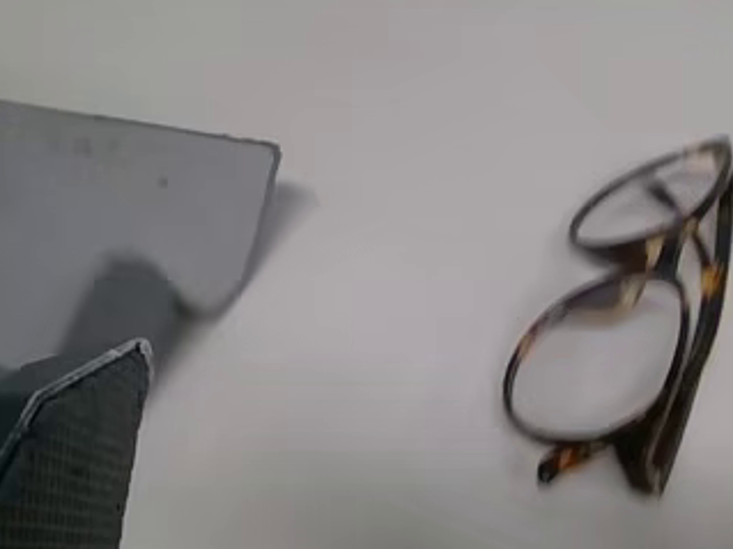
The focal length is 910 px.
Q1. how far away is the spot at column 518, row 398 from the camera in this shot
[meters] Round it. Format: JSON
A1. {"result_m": 0.22}

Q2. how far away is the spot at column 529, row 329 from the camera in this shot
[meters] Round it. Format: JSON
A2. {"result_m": 0.24}

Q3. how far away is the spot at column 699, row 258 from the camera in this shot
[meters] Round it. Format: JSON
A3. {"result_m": 0.25}

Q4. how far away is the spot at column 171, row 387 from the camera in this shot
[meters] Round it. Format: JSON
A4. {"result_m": 0.23}

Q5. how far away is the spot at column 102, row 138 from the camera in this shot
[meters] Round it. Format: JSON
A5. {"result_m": 0.29}

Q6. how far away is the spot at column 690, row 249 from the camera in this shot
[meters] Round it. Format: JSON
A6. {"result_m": 0.26}

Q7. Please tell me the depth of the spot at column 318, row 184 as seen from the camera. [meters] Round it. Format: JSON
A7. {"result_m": 0.30}

